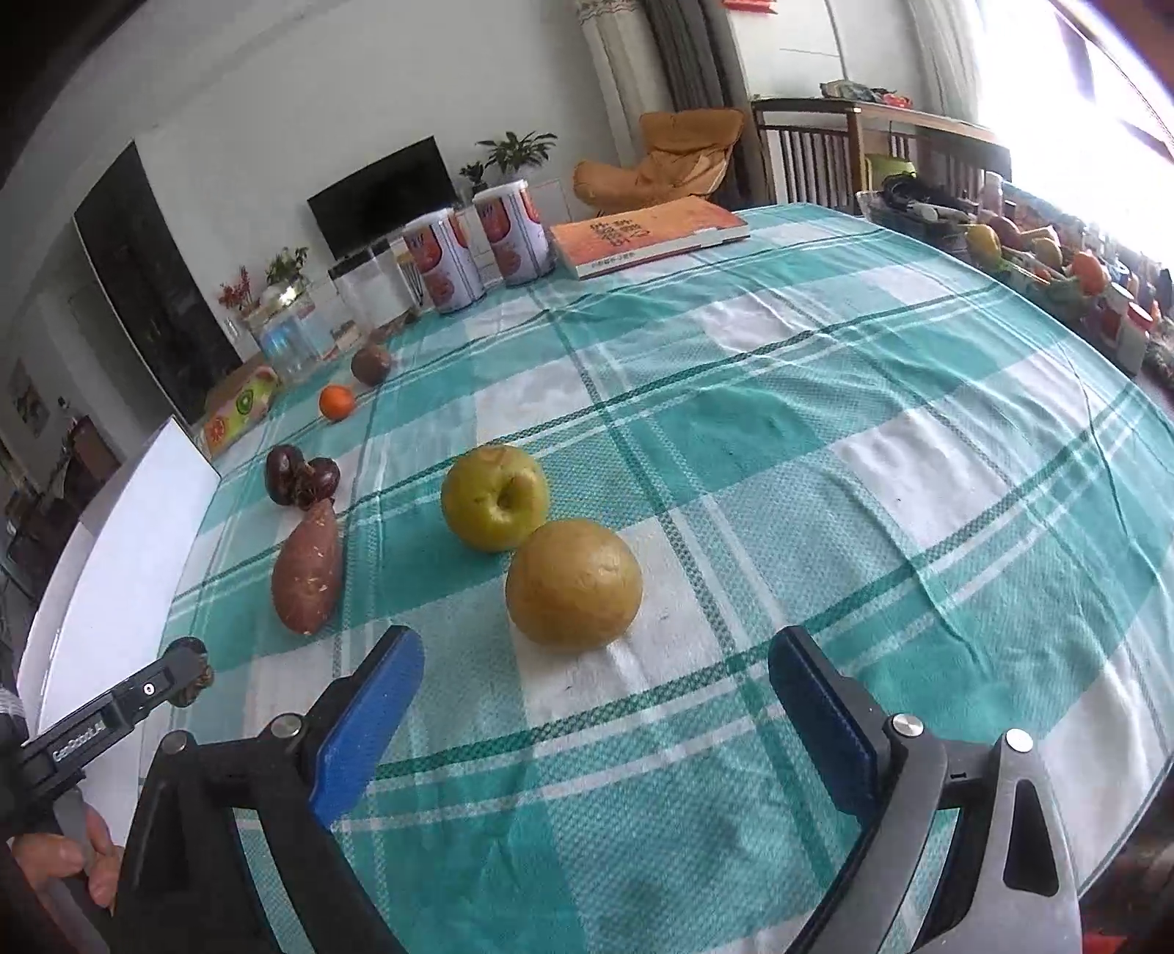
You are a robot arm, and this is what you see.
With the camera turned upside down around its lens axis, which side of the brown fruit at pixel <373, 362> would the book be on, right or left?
Left.
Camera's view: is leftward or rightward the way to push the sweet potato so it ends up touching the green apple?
Rightward.
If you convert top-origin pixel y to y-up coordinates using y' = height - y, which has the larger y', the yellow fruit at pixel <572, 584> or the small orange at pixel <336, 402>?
The small orange.
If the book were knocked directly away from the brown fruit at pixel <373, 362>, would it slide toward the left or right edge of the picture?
Right.
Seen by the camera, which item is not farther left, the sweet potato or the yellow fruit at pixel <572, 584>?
The yellow fruit.
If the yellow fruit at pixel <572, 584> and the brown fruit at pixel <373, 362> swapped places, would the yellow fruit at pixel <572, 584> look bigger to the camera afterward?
No.
